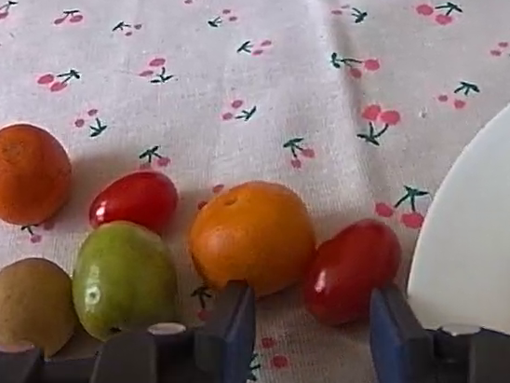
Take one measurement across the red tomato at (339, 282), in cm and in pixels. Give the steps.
Real span ≈ 3.0 cm
Edge pixels: (314, 316), (386, 224)
Span in the image = √((386 − 314)² + (316 − 224)²) = 117 px
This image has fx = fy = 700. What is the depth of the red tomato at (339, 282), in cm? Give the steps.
Depth = focal length × real span ÷ span in the image = 700 × 3.0 ÷ 117 = 17.9 cm
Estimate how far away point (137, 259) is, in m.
0.169
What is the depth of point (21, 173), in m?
0.197
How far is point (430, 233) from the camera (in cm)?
17.4
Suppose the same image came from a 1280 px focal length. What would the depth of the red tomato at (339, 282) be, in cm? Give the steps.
Depth = focal length × real span ÷ span in the image = 1280 × 3.0 ÷ 117 = 32.8 cm
